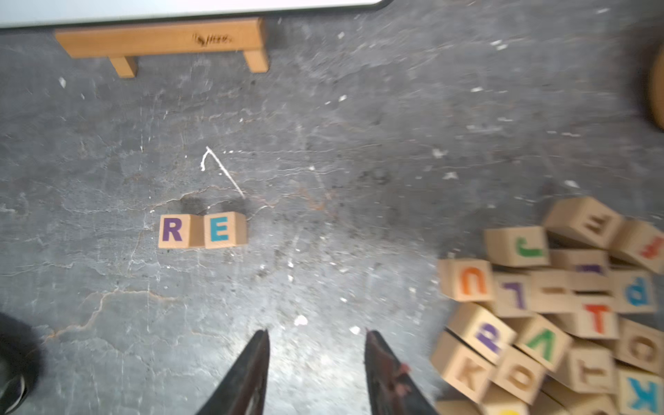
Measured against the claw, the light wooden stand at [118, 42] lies left.
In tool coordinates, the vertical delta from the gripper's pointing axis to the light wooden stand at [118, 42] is 12.0 centimeters up.
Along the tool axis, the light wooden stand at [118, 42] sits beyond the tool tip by 19.1 centimeters.
